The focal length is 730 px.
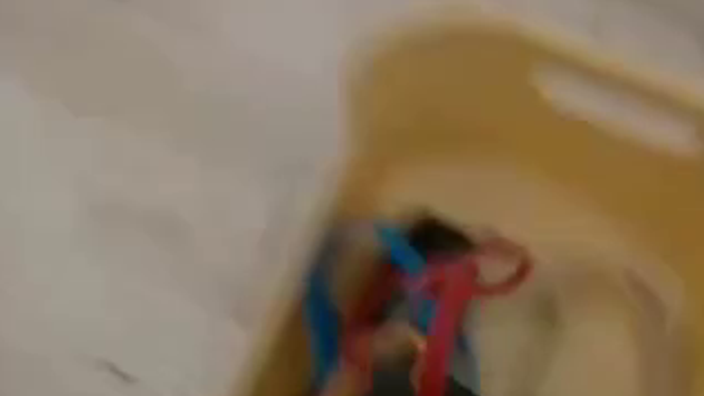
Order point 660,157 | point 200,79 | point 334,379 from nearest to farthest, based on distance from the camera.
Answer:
point 660,157 < point 334,379 < point 200,79

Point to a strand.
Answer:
(436, 383)

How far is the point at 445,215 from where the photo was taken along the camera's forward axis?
0.840ft

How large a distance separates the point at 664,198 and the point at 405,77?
0.091 metres

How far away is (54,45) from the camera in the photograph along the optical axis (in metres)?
0.286

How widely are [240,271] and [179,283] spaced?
0.023 m

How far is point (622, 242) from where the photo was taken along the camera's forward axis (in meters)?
0.248

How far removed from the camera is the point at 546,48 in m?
0.191

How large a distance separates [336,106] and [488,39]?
8.7cm

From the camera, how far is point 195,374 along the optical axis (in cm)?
25.4

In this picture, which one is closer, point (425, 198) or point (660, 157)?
point (660, 157)

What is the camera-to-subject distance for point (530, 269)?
249 mm

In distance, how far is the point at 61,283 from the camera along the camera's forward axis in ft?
0.869

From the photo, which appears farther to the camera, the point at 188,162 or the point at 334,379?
the point at 188,162

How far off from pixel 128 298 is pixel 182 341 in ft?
0.085

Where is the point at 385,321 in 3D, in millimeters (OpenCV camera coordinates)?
(11, 42, 242)

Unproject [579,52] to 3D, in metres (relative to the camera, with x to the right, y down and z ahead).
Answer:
(0.058, -0.036, 0.189)

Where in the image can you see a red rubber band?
(454, 296)

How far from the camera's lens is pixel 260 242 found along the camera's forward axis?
262 millimetres
